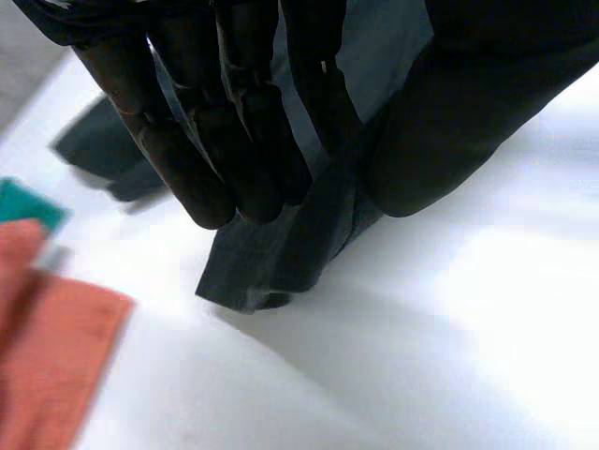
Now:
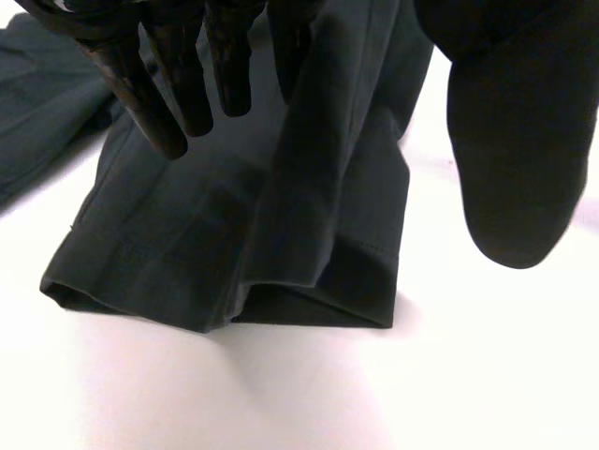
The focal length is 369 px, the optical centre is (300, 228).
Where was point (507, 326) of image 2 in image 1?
out of view
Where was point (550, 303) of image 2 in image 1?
out of view
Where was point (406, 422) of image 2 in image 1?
out of view
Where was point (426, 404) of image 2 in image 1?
out of view
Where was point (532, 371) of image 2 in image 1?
out of view
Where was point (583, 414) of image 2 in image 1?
out of view
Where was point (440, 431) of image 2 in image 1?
out of view
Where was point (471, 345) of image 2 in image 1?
out of view
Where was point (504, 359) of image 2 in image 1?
out of view
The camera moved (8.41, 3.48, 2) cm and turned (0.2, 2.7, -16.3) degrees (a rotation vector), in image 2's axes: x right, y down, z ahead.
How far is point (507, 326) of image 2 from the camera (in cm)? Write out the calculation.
In image 1: out of view, so can't triangulate
Depth by eye ≈ 21.7 cm
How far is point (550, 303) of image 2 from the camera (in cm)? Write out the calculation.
In image 1: out of view, so can't triangulate
Depth by eye ≈ 22.3 cm
